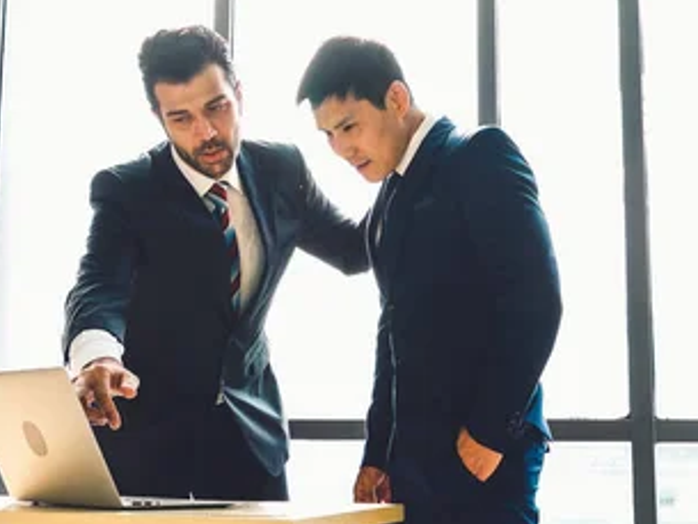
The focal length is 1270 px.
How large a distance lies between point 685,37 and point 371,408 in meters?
1.38

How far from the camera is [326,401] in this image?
10.5 ft

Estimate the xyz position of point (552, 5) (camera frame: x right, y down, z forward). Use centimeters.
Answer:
(51, -64, 315)

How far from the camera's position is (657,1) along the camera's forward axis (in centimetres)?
308

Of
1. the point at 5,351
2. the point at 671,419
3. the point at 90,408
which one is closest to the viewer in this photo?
the point at 90,408

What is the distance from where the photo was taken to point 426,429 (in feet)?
6.63

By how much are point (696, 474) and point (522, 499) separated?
1.03m

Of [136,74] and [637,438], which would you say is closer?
[637,438]

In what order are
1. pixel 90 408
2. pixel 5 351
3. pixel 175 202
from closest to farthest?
pixel 90 408 < pixel 175 202 < pixel 5 351

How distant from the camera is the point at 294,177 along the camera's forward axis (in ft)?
8.41

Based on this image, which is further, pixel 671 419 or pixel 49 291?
pixel 49 291

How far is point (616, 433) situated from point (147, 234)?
1213mm

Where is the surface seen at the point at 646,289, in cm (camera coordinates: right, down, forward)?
(68, 6, 292)

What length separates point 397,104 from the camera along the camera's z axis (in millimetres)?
2183

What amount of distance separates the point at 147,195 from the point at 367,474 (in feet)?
2.22

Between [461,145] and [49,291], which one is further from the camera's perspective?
[49,291]

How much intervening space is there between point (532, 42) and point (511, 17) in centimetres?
9

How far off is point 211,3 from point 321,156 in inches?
22.0

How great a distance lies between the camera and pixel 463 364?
2020mm

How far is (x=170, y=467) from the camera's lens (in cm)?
228

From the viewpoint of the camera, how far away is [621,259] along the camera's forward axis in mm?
2991

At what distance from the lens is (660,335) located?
9.69 ft

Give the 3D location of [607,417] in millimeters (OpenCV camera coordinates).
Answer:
(595, 358, 2957)
